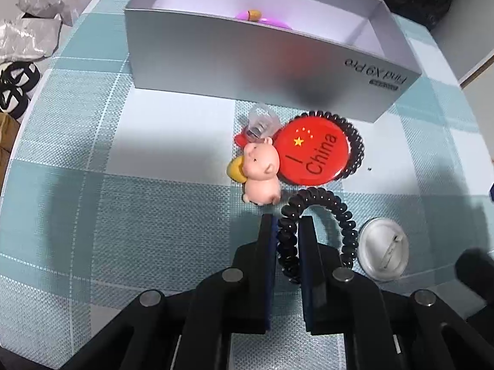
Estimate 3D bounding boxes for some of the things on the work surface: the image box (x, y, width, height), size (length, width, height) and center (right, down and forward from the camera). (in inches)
- pink pig figurine: [242, 138, 39, 68]; [1.2, 0.7, 0.8]; [0.3, -0.2, 5.6] in

